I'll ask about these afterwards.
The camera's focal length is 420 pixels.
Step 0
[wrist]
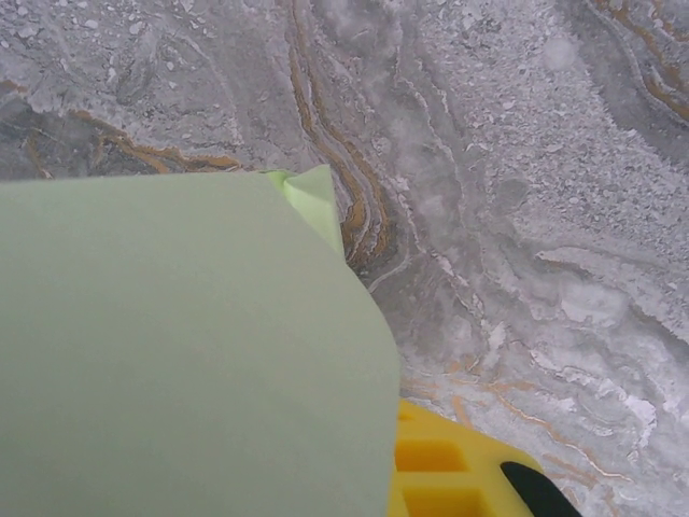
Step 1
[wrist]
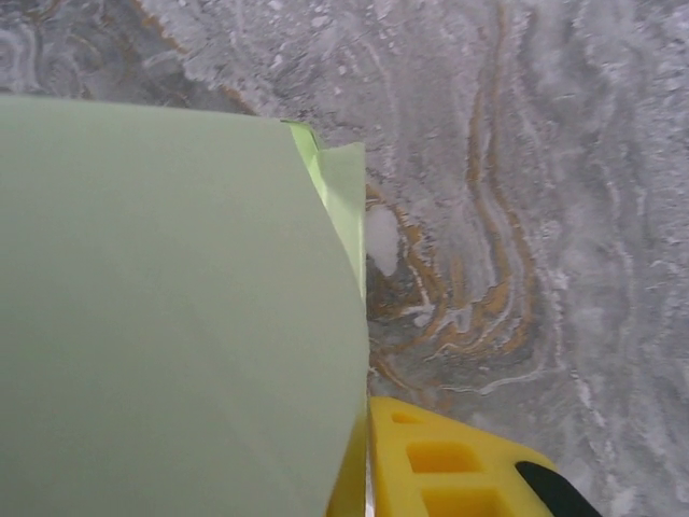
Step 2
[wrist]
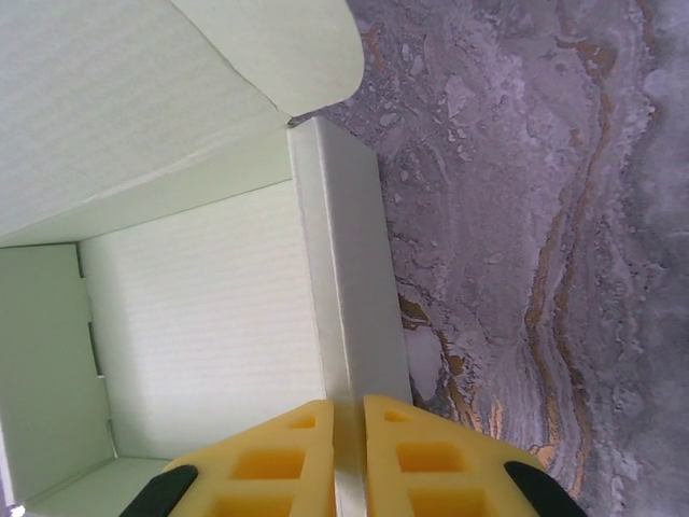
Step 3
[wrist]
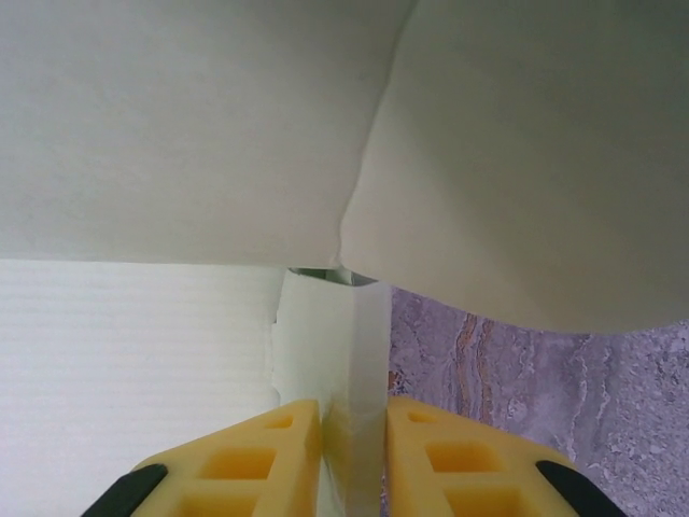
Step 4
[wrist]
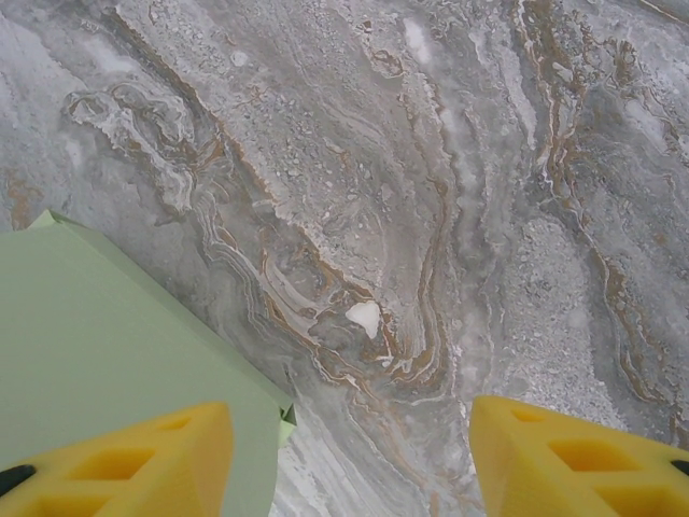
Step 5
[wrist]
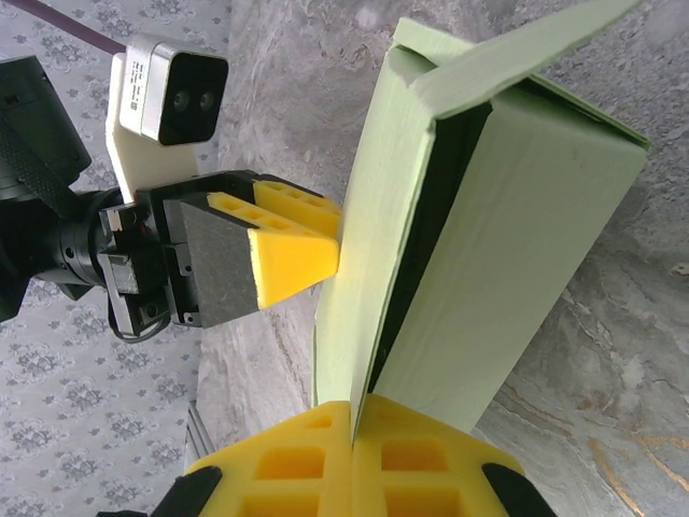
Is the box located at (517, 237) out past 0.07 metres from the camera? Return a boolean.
True
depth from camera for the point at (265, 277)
0.172 metres
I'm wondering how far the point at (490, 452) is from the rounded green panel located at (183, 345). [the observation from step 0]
0.050 metres
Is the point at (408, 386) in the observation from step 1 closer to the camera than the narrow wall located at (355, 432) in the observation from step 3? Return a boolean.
False
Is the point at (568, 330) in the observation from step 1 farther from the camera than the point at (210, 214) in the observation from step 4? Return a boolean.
False
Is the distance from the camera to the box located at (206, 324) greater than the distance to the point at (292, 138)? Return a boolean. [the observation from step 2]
True
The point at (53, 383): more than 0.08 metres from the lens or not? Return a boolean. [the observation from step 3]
True
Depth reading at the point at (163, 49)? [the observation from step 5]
0.170 metres
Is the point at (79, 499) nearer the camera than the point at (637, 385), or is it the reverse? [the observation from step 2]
The point at (637, 385)
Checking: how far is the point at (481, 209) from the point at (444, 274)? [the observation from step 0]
0.027 metres
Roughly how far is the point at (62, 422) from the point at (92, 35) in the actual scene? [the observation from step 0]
0.157 metres
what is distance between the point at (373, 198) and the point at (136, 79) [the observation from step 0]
0.096 metres
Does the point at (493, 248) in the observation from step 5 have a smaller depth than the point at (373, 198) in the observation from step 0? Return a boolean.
True
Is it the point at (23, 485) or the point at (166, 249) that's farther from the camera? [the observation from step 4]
The point at (166, 249)
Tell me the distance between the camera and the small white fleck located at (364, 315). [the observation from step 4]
0.246 metres
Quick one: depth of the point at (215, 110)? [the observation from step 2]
0.089 metres
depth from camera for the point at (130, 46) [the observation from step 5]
0.172 metres
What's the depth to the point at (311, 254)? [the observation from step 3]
0.081 metres
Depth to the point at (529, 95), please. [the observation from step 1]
0.129 metres
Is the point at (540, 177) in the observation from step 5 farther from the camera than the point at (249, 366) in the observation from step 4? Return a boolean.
False
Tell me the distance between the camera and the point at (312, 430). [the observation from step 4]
0.237 metres
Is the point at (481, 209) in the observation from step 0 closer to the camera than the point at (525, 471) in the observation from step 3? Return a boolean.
False
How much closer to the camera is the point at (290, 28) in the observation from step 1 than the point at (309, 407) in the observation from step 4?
0.103 metres
